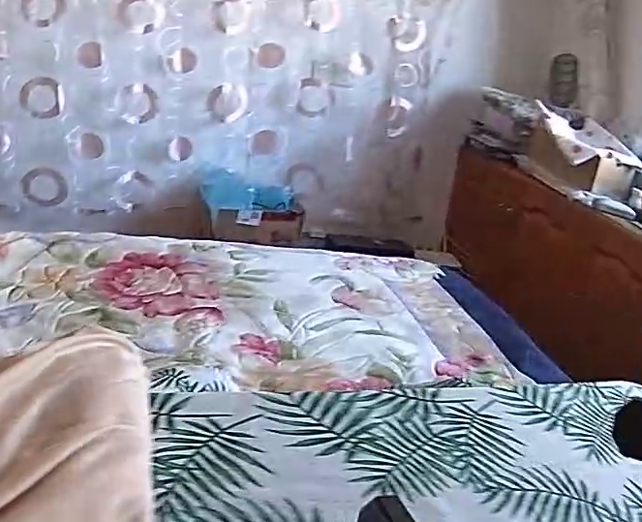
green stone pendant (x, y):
green stone pendant not found
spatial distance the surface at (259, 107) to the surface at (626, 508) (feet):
5.9
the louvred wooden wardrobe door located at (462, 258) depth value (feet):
not in the image
